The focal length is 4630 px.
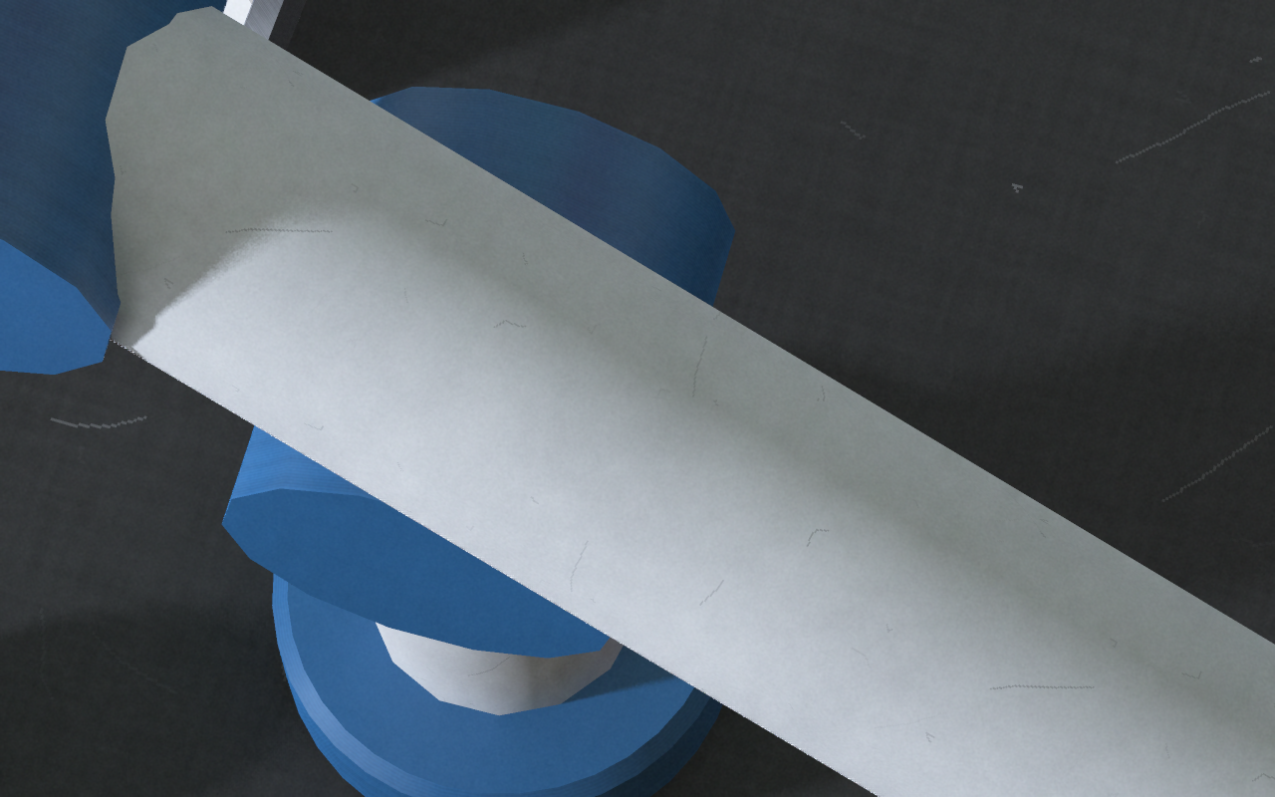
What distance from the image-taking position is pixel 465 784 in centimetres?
110.3

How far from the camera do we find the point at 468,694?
1.100 metres

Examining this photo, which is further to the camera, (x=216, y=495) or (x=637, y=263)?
(x=216, y=495)

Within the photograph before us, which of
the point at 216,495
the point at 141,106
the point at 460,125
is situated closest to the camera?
the point at 141,106

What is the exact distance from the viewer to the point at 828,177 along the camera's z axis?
3.926ft

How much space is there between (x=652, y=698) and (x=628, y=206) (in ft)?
0.598

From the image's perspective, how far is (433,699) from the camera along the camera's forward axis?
1.111m

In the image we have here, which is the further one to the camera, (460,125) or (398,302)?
(460,125)

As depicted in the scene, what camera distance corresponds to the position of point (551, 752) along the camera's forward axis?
110.6 centimetres

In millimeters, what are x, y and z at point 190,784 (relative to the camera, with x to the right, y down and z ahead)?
(-110, 95, 1140)

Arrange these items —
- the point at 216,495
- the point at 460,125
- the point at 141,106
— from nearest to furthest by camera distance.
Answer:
the point at 141,106 → the point at 460,125 → the point at 216,495

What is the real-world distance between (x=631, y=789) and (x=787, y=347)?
13.1 centimetres

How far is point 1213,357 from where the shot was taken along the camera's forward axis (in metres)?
1.178

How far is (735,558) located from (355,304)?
87 mm

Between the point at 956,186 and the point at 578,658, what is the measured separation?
0.607ft

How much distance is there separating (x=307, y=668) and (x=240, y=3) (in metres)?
0.174

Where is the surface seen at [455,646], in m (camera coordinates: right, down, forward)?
(-0.042, 0.057, 1.066)

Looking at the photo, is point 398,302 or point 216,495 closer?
point 398,302

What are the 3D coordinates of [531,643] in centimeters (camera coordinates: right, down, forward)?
(-2.3, 5.3, 99.8)

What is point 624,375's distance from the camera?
0.885 meters

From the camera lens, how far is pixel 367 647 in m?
1.116

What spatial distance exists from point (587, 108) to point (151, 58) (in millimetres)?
333

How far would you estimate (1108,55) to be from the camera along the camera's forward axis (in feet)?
3.964
